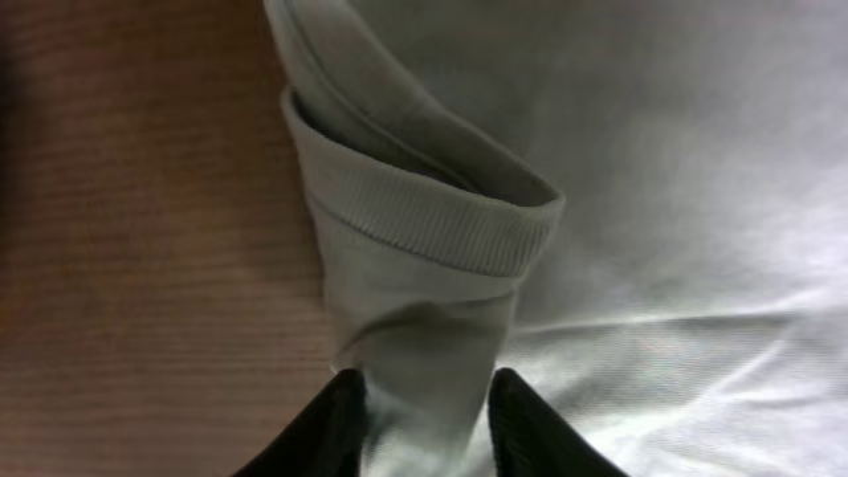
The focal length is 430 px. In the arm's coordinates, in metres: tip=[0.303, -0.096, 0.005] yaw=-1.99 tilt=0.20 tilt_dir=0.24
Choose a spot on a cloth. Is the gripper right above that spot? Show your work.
Cloth: at (649, 107)
Spot straight below the gripper: (428, 364)
Error right in the image ≈ 0.043 m
Error up in the image ≈ 0.061 m
Image right, in the arm's axes = (cos(yaw), sin(yaw)) = (cos(-1.99), sin(-1.99)) = (-0.407, -0.913)
Image up, in the arm's axes = (-sin(yaw), cos(yaw)) = (0.913, -0.407)
Move = error right · image right + error up · image up = 0.043 · (-0.407, -0.913) + 0.061 · (0.913, -0.407) = (0.038, -0.064) m
Target = tip + move = (0.303, -0.096) + (0.038, -0.064) = (0.341, -0.160) m
Distance to move = √(0.038² + (-0.064)²) = 0.074 m
Lined up (within 0.02 m)? 0.074 ≥ 0.02, so no
